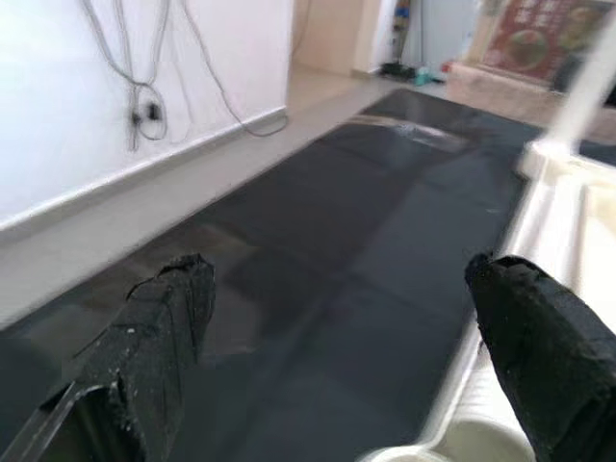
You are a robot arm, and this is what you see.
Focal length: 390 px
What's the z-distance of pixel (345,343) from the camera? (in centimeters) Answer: Maybe 25 centimeters.
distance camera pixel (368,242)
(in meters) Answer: That's 0.34 meters.
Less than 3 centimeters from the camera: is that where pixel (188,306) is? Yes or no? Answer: no
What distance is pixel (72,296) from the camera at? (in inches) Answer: About 10 inches from the camera.
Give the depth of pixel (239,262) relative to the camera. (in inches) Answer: About 12 inches from the camera.
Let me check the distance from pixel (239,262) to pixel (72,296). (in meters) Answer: That's roughly 0.12 meters.
